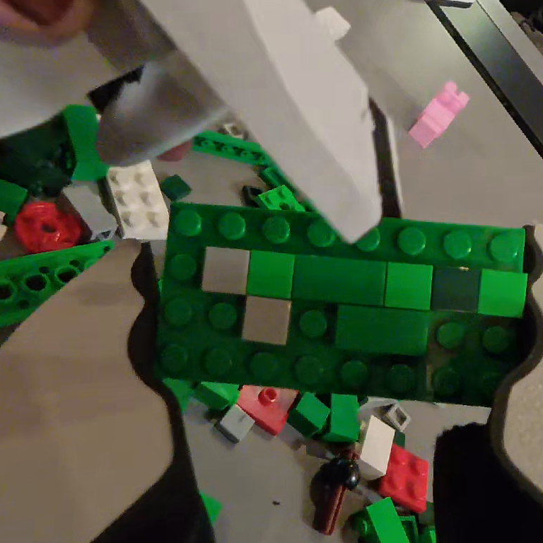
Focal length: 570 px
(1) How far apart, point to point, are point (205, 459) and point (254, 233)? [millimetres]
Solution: 75mm
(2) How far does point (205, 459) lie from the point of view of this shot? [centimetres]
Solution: 15.2cm
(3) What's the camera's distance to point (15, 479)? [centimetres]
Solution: 7.5cm
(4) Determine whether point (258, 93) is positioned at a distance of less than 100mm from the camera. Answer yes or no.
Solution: Yes
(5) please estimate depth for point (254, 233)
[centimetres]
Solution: 10.4cm
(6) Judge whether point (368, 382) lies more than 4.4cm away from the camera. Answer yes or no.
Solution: Yes
